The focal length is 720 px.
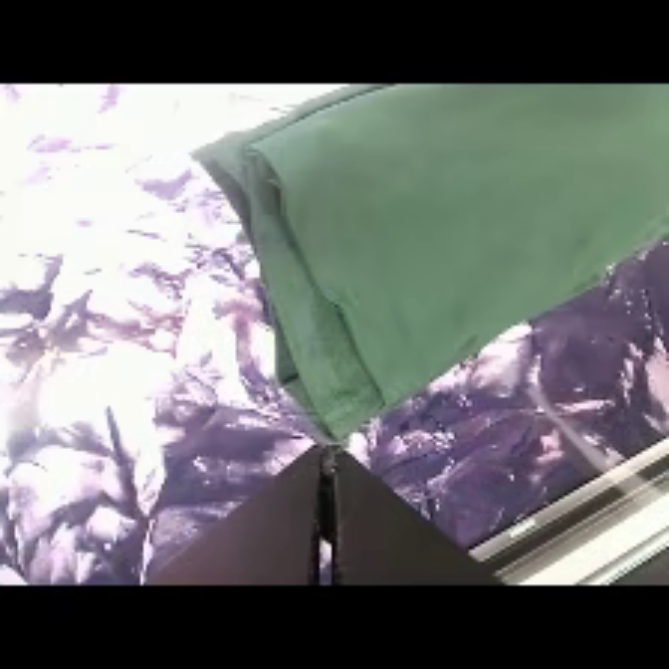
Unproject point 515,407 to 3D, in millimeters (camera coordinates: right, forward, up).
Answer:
(144, 511, -44)

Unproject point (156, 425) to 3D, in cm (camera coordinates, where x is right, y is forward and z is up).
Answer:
(-9.1, 42.0, -4.6)

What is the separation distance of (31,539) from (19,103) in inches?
9.33

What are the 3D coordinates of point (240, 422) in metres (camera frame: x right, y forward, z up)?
(-0.044, 0.439, -0.047)

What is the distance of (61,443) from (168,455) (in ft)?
0.200

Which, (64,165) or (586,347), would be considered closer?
(64,165)

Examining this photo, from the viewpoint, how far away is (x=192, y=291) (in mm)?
419

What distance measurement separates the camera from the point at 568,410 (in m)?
0.529

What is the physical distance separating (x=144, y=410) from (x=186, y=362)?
0.120 ft

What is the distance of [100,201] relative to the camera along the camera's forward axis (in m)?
0.394

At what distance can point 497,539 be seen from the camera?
51.5 centimetres

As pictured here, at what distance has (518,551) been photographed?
52.3 cm

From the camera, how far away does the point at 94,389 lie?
405mm

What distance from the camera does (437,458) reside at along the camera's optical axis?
492 mm

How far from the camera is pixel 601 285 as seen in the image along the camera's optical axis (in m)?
0.528

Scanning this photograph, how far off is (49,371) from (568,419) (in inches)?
14.27

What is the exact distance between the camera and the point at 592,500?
543mm

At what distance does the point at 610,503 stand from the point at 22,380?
43.0 centimetres

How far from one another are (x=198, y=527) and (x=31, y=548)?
0.311ft
